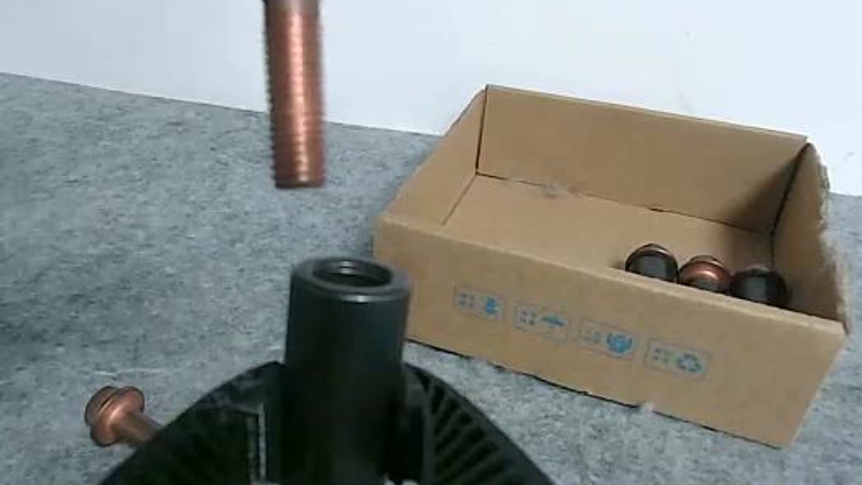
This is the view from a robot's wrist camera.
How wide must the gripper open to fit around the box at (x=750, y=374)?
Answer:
Roughly 15.7 centimetres
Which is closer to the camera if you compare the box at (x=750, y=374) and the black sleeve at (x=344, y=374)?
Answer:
The black sleeve
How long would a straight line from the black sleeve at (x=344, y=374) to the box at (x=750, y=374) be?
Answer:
Roughly 18.0 centimetres
